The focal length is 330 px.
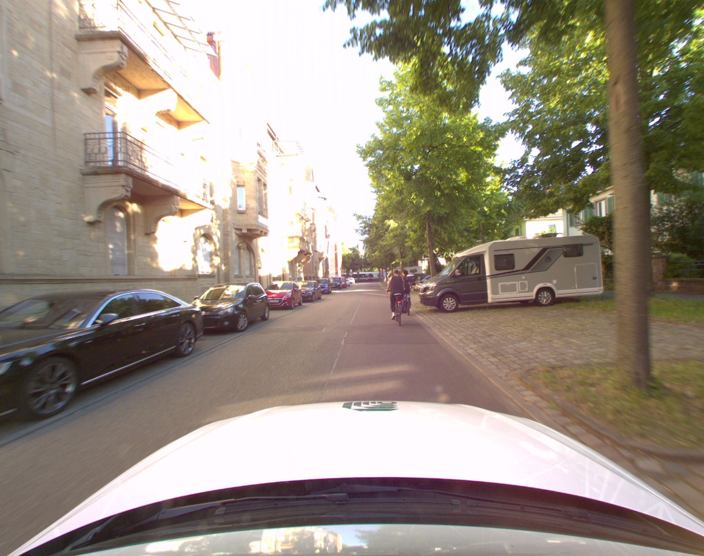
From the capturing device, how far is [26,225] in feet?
24.8

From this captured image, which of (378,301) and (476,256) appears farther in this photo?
(378,301)

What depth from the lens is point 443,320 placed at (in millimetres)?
10773

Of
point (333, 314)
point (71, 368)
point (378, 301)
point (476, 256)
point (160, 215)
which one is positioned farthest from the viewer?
point (378, 301)

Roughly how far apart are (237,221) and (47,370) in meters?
15.5

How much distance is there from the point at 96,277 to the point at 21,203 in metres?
2.46

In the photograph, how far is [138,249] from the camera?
436 inches

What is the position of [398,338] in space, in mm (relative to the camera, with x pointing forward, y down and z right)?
(8097, 1467, 1168)

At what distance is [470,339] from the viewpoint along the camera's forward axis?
744 cm

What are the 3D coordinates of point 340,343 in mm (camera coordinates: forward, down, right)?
(7852, 1509, -258)

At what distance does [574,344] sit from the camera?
6.27 metres

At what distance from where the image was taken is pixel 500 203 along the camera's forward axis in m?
23.2

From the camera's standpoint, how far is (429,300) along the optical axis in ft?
42.3

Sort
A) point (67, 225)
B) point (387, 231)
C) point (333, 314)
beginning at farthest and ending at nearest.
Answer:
1. point (387, 231)
2. point (333, 314)
3. point (67, 225)

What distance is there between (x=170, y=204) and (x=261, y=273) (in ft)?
45.9

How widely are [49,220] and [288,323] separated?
6880 millimetres

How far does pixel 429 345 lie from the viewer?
7.31m

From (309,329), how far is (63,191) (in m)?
7.07

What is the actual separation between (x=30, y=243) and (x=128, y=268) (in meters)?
3.23

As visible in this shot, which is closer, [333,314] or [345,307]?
[333,314]

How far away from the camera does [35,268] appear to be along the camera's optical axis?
7.74 metres

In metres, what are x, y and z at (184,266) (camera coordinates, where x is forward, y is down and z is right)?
(13.66, -0.46, -6.70)

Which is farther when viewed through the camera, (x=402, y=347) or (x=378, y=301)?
(x=378, y=301)
